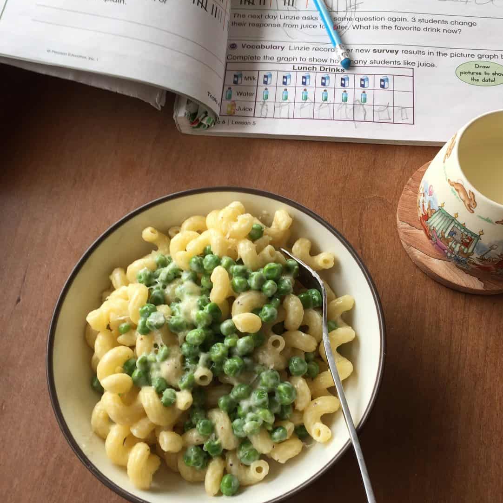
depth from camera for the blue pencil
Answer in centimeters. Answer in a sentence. Along the camera's viewing axis, the blue pencil is 52 centimeters out.
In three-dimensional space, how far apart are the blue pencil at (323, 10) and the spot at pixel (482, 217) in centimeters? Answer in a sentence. The blue pencil at (323, 10) and the spot at pixel (482, 217) sit about 22 centimeters from each other.
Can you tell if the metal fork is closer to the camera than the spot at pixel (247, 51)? yes
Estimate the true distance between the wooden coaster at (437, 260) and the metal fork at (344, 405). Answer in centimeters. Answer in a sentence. The actual distance between the wooden coaster at (437, 260) and the metal fork at (344, 405) is close to 12 centimeters.
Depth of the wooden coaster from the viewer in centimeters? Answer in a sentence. The range from the camera to the wooden coaster is 44 centimeters.
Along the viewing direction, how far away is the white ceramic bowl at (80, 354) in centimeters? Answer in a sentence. The white ceramic bowl at (80, 354) sits 39 centimeters from the camera.
